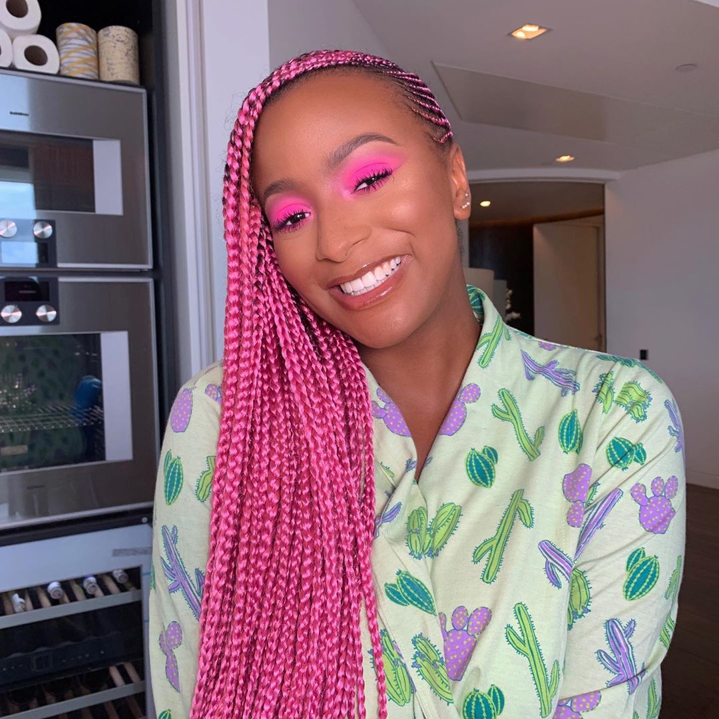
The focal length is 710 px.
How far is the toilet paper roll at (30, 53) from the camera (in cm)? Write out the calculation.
Opposite edges: (12, 54), (58, 54)
Actual size: about 9.3 cm
Size in the image = 58 - 12 = 46 px
Distance from the camera = focal length * actual size / size in the image = 710 * 9.3 / 46 = 143.5 cm
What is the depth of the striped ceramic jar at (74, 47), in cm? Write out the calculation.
Opposite edges: (77, 22), (77, 78)
Actual size: about 11.7 cm
Size in the image = 78 - 22 = 56 px
Distance from the camera = focal length * actual size / size in the image = 710 * 11.7 / 56 = 148.3 cm
